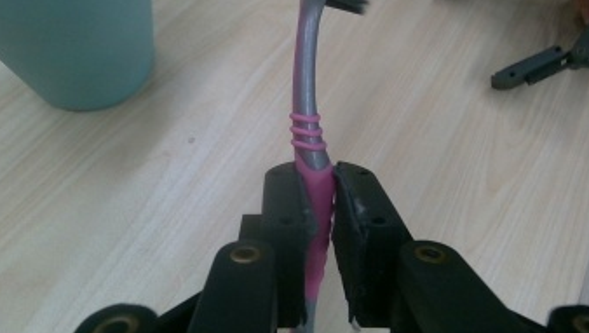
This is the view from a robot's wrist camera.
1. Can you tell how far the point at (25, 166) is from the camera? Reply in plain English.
0.18 metres from the camera.
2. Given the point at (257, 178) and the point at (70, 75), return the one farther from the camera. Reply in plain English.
The point at (257, 178) is the more distant one.
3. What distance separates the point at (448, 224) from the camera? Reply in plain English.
Roughly 0.22 metres.
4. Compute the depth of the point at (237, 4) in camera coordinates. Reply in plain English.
Roughly 0.24 metres from the viewpoint.
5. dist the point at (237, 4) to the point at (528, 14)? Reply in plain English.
Approximately 0.23 metres.
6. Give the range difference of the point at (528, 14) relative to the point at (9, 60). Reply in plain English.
0.15 metres more distance.
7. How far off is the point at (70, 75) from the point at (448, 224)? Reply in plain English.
Looks like 0.21 metres.
